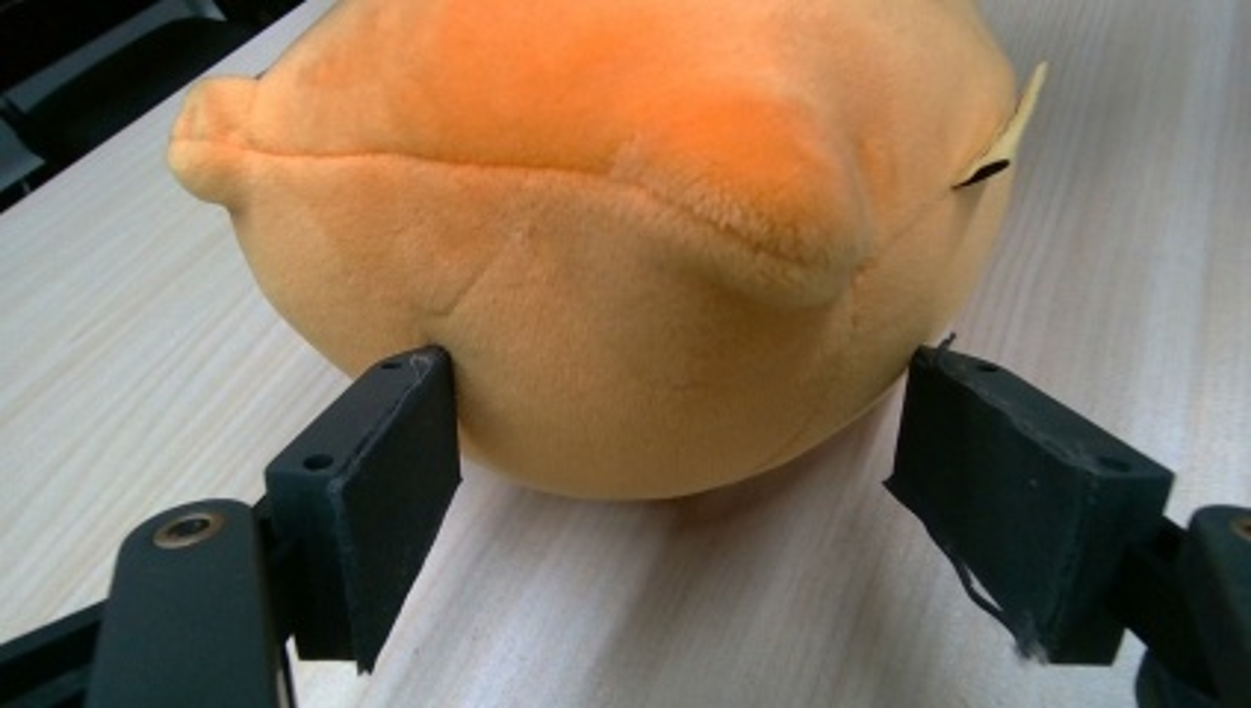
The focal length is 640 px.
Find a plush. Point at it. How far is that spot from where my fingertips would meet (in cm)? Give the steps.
Where the fingertips would meet: at (680, 396), depth: about 11.4 cm
Plush: at (650, 199), depth: about 7.4 cm
Forward = object depth - fingertip depth = 7.4 - 11.4 = -4.0 cm
Right of the fingertips: about -0.7 cm
Down from the fingertips: about -2.5 cm
Total distance = sqrt(forward^2 + right^2 + down^2) = sqrt((-4.0)^2 + (-0.7)^2 + (-2.5)^2) = 4.8 cm
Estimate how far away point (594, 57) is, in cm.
9.3
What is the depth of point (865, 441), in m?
0.13
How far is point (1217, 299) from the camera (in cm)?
13.4
